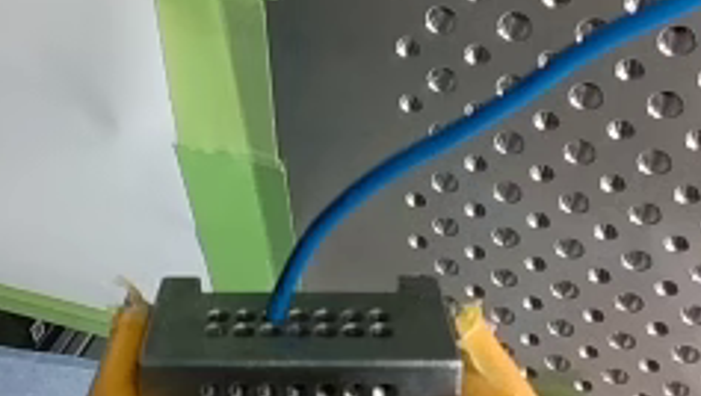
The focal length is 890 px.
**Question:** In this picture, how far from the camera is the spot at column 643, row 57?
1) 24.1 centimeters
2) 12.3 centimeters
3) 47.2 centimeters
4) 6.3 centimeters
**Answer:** 1

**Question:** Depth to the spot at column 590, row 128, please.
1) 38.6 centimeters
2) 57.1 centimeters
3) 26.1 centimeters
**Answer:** 3

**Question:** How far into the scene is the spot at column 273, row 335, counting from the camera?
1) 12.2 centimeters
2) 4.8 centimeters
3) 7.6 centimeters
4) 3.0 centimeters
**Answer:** 1

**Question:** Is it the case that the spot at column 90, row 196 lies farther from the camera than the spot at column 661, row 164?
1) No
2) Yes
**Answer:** 2

